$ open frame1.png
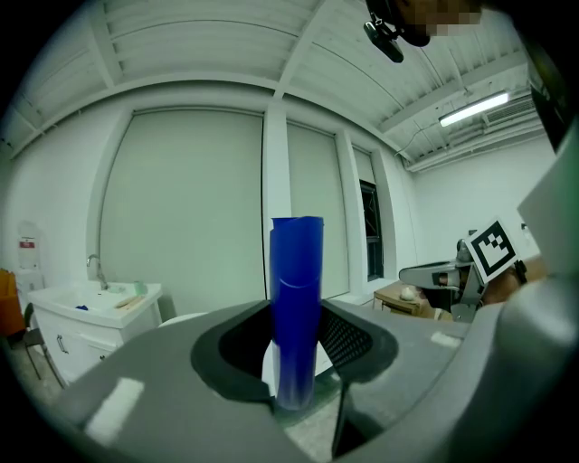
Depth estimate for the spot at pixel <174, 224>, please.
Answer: The estimated depth of the spot at pixel <174, 224> from the camera is 858 millimeters.
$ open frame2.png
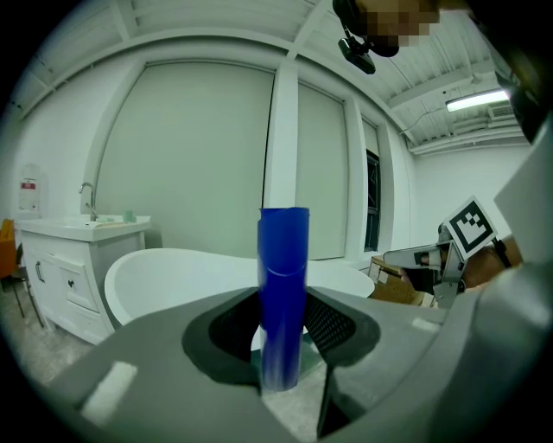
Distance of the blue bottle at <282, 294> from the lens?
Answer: Relative to the camera, the blue bottle at <282, 294> sits at a depth of 88 millimeters.
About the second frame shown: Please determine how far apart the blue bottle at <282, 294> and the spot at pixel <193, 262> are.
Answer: The actual distance between the blue bottle at <282, 294> and the spot at pixel <193, 262> is close to 754 millimeters.
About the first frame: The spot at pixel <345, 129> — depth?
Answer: The distance between the camera and the spot at pixel <345, 129> comes out to 1506 millimeters.
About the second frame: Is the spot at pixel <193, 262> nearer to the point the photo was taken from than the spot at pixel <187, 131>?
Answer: yes
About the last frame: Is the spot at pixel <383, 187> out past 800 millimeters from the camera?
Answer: yes
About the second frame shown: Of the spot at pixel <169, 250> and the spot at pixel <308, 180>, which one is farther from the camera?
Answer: Of the spot at pixel <308, 180> and the spot at pixel <169, 250>, the more remote from the camera is the spot at pixel <308, 180>.
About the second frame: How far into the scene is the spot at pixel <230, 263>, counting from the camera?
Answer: The spot at pixel <230, 263> lies at roughly 750 millimeters from the camera.
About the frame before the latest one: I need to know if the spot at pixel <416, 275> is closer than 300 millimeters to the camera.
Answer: yes
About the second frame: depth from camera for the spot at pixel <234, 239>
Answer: The z-distance from the camera to the spot at pixel <234, 239> is 976 millimeters.
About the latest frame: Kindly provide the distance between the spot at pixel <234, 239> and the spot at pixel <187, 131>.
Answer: The distance of the spot at pixel <234, 239> from the spot at pixel <187, 131> is about 941 millimeters.
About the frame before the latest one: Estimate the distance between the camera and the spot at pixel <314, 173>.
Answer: The picture puts the spot at pixel <314, 173> at a depth of 1439 millimeters.
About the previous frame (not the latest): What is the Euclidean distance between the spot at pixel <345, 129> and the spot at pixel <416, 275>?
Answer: A string stretched from the spot at pixel <345, 129> to the spot at pixel <416, 275> would measure 2049 millimeters.
